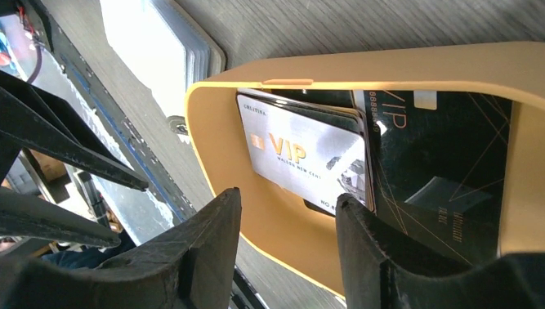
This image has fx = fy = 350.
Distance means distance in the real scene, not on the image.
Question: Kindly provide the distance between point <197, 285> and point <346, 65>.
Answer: Just about 8 cm.

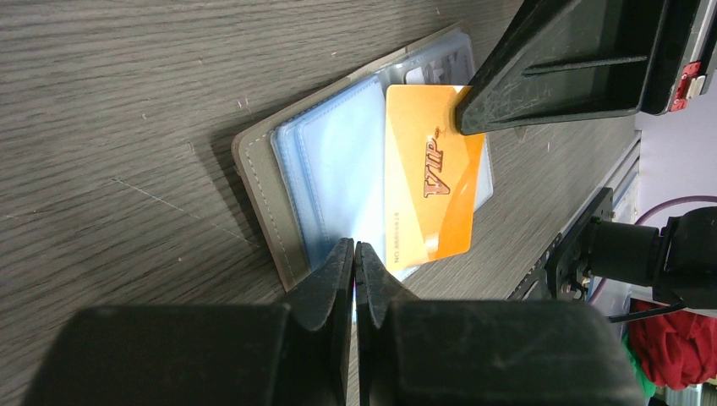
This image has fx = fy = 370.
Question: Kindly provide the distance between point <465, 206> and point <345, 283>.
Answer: Just about 11 cm.

